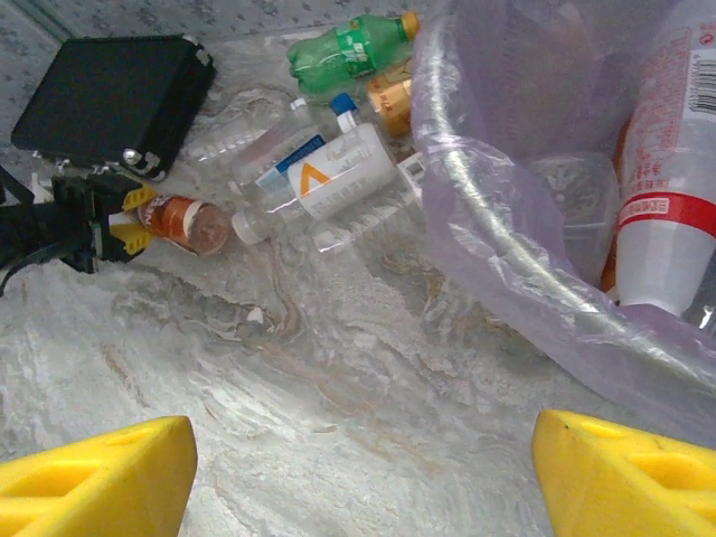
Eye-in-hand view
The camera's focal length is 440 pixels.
the bin at (492, 214)/the point at (250, 388) closer to camera: the bin at (492, 214)
spatial distance the bin at (492, 214) to the point at (487, 457): 293 mm
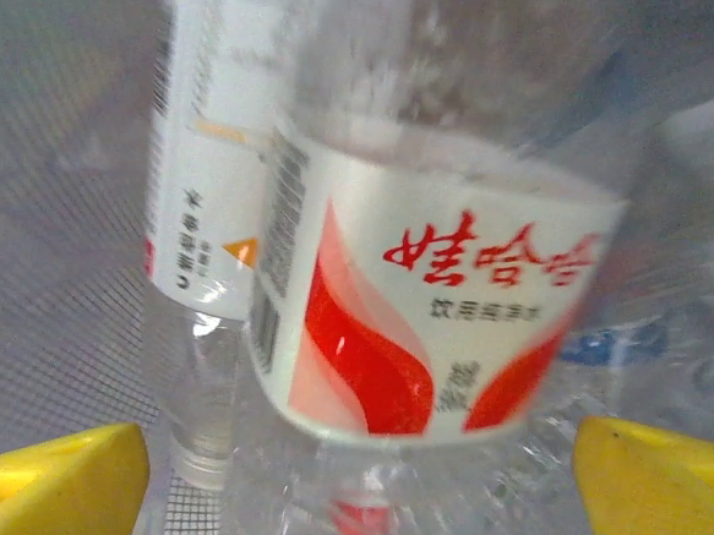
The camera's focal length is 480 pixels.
the white-labelled bottle at (201, 152)/the point at (552, 331) closer to camera: the point at (552, 331)
spatial distance the point at (600, 528) to the white-labelled bottle at (201, 152): 116 mm
